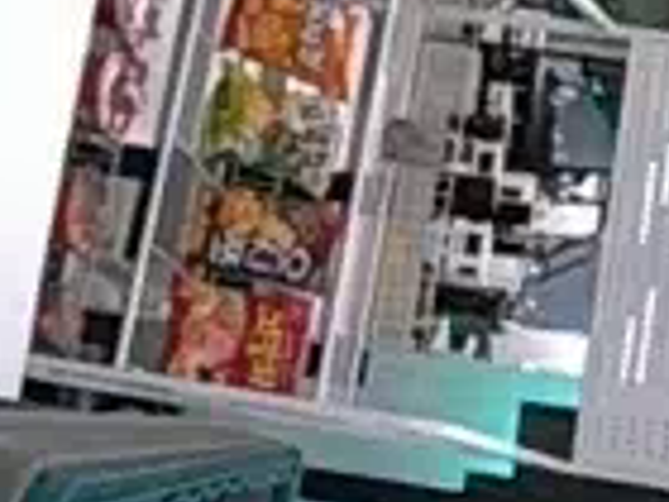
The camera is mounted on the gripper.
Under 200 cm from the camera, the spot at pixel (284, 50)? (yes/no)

Yes.

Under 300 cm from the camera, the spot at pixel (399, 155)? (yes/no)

Yes.

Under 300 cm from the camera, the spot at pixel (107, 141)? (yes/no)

Yes.

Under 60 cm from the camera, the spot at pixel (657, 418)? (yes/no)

No.

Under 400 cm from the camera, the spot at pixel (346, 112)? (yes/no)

Yes.

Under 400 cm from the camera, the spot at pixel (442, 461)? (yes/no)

Yes.

